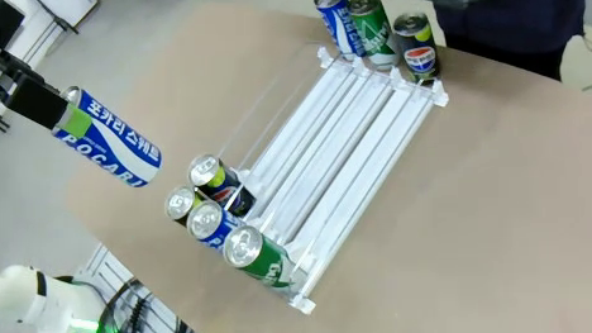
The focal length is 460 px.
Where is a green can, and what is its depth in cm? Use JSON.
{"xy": [251, 252], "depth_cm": 51.1}
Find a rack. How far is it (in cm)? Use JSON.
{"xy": [318, 161], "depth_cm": 69.6}
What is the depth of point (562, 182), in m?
0.556
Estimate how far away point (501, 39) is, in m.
0.739
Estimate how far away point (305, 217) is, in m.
0.666
